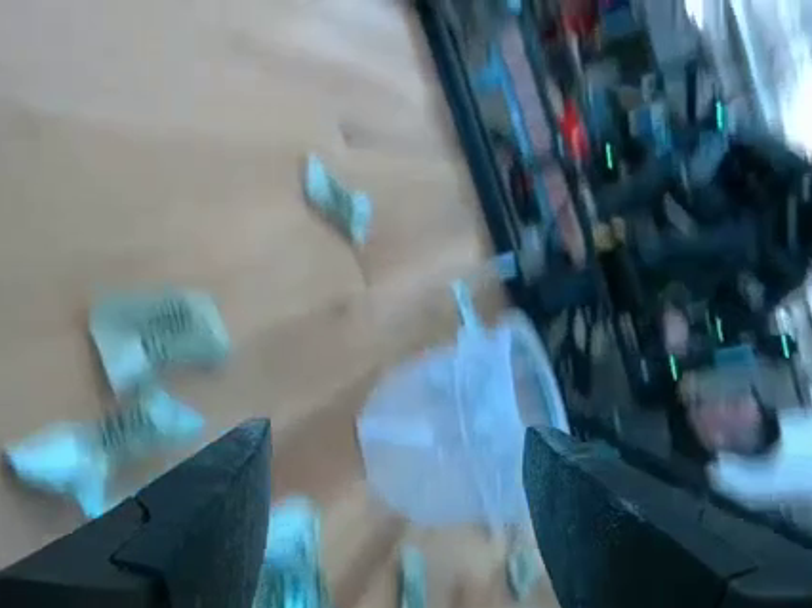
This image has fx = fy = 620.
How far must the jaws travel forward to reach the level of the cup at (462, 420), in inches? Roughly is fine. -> 6 inches
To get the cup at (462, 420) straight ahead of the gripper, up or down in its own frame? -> down
